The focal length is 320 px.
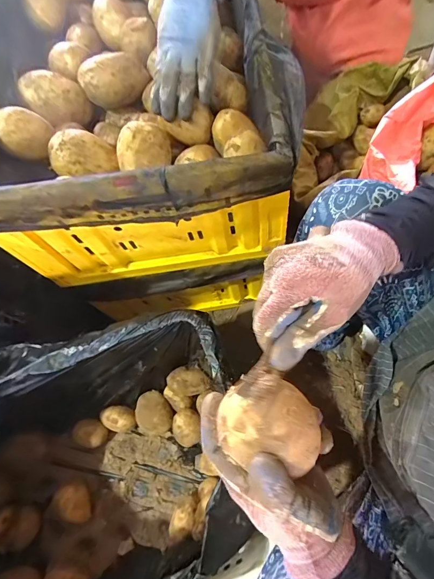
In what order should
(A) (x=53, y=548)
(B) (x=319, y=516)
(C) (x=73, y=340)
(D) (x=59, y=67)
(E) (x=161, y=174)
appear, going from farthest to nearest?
(A) (x=53, y=548), (D) (x=59, y=67), (C) (x=73, y=340), (E) (x=161, y=174), (B) (x=319, y=516)

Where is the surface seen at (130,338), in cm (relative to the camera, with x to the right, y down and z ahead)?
(-11.5, 7.5, 49.1)

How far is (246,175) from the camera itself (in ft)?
1.343

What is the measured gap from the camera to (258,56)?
463 mm

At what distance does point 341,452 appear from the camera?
0.608 meters

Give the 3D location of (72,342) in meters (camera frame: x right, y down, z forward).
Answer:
(-0.193, 0.081, 0.495)

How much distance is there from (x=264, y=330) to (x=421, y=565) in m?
0.228

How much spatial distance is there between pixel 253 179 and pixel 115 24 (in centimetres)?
40.6

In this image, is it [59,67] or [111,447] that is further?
[111,447]

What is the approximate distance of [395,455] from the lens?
29.4cm

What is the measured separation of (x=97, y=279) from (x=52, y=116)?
0.807ft

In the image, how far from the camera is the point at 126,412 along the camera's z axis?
0.685 m

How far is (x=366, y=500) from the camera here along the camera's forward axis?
1.039 feet

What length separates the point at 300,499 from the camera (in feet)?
0.687

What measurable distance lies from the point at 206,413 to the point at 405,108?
50.9 cm

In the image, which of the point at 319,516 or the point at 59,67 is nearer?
the point at 319,516

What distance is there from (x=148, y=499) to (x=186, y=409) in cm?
18.7

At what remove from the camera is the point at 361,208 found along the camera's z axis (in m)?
0.311

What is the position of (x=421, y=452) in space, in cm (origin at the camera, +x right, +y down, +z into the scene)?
(20.3, 16.3, 27.4)

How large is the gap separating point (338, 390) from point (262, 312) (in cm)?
53.1

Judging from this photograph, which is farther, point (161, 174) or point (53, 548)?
point (53, 548)

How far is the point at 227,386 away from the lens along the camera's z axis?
42.9 cm

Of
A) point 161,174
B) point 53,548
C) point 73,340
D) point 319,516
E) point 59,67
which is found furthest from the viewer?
point 53,548
